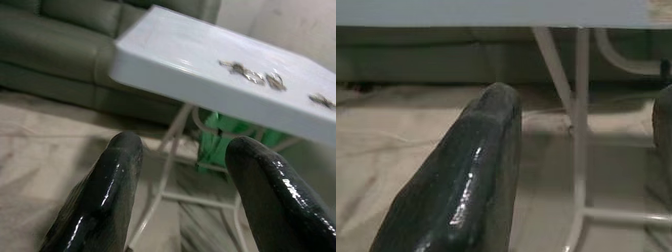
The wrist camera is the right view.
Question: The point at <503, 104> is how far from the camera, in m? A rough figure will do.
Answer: 0.08 metres.

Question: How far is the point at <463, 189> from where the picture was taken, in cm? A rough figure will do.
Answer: 6 centimetres.

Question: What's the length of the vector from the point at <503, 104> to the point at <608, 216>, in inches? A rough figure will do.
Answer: 35 inches.

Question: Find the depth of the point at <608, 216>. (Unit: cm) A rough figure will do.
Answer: 92 centimetres.

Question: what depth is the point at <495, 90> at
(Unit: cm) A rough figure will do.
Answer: 9 centimetres.

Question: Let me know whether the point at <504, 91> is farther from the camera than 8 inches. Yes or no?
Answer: No.

